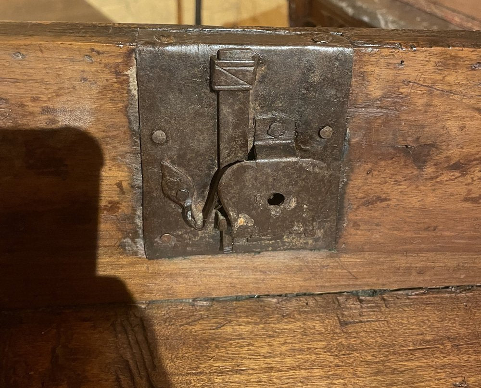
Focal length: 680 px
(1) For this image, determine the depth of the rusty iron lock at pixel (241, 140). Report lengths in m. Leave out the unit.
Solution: 0.462
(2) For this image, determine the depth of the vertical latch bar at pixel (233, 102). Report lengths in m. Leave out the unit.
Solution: 0.449
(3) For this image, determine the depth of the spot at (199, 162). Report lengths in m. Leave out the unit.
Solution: 0.474
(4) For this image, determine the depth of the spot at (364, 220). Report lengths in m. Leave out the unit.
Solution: 0.525
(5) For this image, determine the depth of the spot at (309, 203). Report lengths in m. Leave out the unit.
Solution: 0.485
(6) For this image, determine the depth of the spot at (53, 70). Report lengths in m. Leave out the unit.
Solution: 0.436
